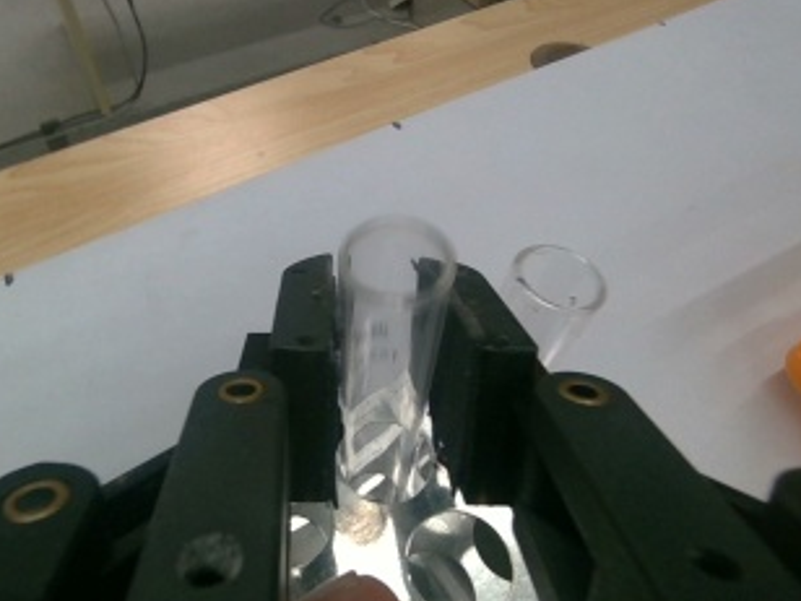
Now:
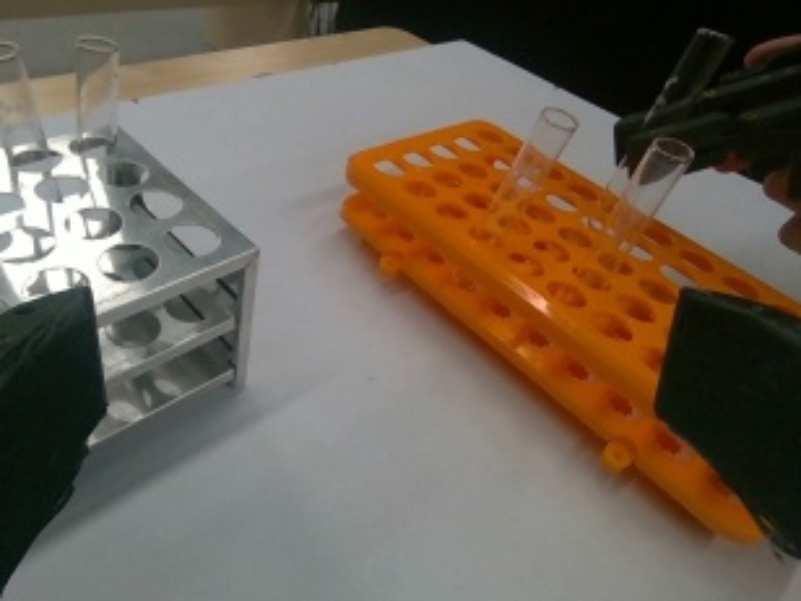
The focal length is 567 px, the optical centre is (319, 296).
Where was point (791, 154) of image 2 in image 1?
out of view
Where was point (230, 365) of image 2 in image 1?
out of view
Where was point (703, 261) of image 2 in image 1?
out of view
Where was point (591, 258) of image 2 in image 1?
out of view
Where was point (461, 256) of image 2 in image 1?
out of view
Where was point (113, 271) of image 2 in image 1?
out of view
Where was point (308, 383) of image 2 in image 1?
out of view
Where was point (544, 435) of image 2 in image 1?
out of view
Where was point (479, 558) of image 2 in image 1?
out of view
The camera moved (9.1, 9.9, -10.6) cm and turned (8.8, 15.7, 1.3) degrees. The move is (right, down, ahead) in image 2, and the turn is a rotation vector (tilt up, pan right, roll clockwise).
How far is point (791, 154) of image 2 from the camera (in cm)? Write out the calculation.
In image 1: out of view, so can't triangulate
Depth by eye ≈ 23.7 cm
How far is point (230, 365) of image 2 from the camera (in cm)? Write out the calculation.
In image 1: out of view, so can't triangulate
Depth by eye ≈ 23.0 cm
